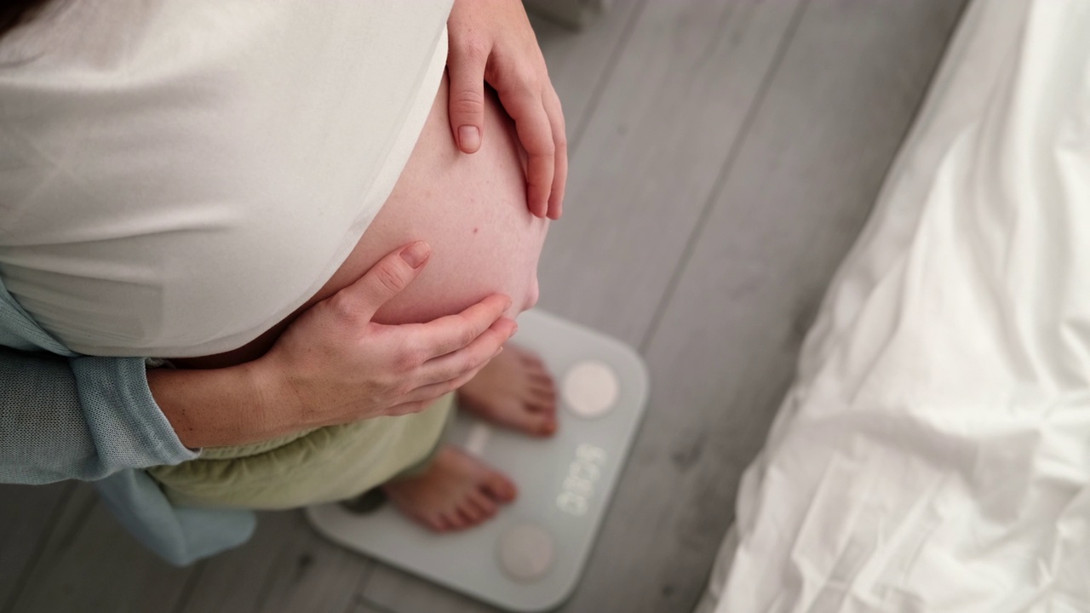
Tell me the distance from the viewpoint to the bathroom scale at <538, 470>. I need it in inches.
42.9
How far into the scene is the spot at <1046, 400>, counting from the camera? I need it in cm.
69.3
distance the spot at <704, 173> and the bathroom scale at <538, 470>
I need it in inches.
15.1
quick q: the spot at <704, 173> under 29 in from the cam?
No
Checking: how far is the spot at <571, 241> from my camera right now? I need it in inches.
45.4
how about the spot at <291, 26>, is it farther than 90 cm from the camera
No
